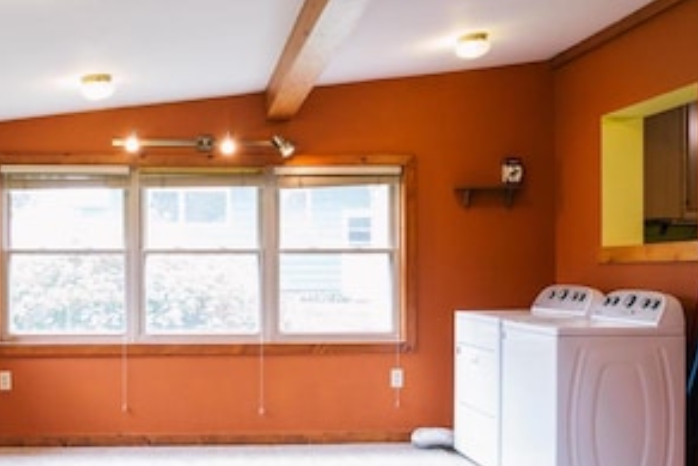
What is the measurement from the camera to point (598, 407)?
4.09m

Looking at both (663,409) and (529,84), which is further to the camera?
(529,84)

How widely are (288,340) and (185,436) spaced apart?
97cm

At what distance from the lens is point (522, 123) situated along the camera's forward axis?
18.8 feet

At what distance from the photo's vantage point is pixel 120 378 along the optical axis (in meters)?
5.06

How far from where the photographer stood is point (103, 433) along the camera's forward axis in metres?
5.01

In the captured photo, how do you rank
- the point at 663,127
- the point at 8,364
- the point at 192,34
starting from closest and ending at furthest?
the point at 192,34, the point at 8,364, the point at 663,127

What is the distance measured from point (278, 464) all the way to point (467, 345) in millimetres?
1420

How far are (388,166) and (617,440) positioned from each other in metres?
2.33

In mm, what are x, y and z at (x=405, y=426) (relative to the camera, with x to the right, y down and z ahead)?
(367, 1360, 5462)

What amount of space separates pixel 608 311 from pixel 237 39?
8.23ft

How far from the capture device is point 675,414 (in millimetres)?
4183

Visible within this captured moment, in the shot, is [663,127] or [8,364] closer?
[8,364]

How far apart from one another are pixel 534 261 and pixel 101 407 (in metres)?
3.17

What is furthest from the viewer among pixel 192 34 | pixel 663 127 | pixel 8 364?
pixel 663 127

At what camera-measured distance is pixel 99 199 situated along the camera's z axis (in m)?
5.14

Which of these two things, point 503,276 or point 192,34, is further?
point 503,276

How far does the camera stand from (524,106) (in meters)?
5.73

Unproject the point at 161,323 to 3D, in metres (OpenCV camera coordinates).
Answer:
(-1.31, 0.63, 5.19)

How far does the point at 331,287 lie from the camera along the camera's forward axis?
5479 mm

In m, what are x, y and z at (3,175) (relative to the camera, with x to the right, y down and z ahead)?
(-2.36, -0.40, 4.96)

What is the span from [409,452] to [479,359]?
82cm

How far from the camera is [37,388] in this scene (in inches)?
194
